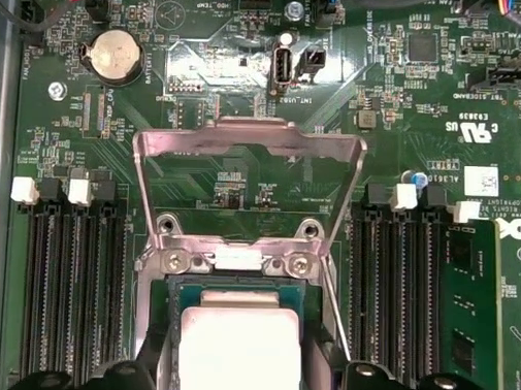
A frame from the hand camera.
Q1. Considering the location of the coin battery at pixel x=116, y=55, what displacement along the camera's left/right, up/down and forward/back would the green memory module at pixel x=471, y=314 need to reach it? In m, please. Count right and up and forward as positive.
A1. -0.123, 0.092, 0.026

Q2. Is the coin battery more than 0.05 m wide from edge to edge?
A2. no

